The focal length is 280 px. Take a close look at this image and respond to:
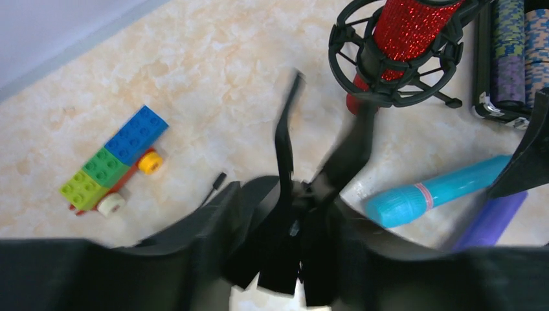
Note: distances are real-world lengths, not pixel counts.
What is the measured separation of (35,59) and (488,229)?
0.622 meters

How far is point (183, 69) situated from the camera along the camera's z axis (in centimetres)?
38.5

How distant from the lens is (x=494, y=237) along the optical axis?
33.2 cm

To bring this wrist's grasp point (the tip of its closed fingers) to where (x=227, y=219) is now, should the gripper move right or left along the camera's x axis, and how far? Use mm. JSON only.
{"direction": "left", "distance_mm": 19}

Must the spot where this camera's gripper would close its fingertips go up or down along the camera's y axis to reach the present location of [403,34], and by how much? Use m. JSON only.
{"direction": "up", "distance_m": 0.097}

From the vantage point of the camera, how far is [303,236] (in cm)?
10.2

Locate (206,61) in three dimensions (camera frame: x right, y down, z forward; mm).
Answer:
(-101, -131, 390)

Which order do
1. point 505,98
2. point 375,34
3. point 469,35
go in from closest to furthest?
point 375,34 < point 505,98 < point 469,35

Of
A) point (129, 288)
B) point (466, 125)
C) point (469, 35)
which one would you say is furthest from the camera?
point (469, 35)

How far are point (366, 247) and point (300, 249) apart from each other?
1.51 inches

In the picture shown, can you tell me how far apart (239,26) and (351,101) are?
197 millimetres

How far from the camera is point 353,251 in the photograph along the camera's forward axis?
7.9cm

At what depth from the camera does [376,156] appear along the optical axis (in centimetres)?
37.6

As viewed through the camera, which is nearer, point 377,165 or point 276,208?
point 276,208

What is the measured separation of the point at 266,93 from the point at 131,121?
17.2cm

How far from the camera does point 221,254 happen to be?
0.316ft

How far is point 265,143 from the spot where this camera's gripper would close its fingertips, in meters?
0.223

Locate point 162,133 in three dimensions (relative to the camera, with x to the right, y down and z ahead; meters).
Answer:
(-0.151, -0.029, 0.362)

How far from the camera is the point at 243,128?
0.371 metres

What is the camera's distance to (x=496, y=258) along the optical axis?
32 millimetres

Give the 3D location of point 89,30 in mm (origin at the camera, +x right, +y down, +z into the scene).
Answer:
(-270, -178, 393)

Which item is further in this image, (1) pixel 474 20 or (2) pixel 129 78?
(1) pixel 474 20

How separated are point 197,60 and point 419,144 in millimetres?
330

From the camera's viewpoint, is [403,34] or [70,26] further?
[70,26]

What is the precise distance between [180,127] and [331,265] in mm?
311

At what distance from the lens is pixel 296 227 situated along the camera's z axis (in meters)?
0.101

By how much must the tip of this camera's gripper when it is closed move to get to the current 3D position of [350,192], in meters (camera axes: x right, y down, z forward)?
(0.093, 0.029, 0.214)
